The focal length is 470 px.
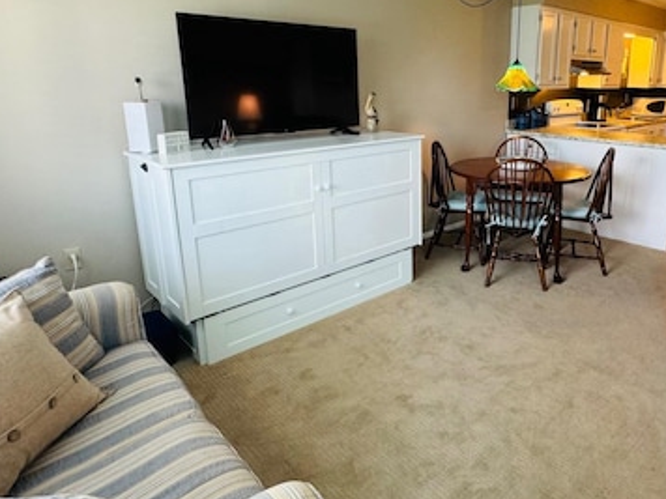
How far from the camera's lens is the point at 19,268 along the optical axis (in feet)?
9.08

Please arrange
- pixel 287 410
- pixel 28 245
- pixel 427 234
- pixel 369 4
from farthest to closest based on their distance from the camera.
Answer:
pixel 427 234, pixel 369 4, pixel 28 245, pixel 287 410

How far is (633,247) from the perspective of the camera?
12.1 ft

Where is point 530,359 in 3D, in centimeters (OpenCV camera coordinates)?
(104, 57, 239)

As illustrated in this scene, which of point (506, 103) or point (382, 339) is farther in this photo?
point (506, 103)

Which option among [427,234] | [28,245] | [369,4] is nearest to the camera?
[28,245]

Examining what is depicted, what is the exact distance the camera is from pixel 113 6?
8.45 ft

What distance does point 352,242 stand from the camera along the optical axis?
301 cm

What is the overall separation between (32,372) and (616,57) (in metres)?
5.89

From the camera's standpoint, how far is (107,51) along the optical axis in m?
2.63

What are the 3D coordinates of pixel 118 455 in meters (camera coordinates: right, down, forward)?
(-0.52, 0.51, 1.46)

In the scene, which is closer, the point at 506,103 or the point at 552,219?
the point at 552,219

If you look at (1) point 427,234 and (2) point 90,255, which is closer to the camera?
(2) point 90,255

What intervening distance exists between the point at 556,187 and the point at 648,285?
38.2 inches

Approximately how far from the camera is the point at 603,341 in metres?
2.46

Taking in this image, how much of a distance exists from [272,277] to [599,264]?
2.44 metres

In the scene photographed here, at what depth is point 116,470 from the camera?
1.41 metres

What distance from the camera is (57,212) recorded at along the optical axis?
9.04 ft

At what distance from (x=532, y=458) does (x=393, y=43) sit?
2969mm

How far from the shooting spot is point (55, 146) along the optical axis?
266cm

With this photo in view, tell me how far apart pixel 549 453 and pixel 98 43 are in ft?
9.32

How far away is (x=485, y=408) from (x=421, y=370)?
1.32 ft

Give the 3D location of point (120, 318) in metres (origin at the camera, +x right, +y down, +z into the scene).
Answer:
(-0.74, 0.23, 2.01)
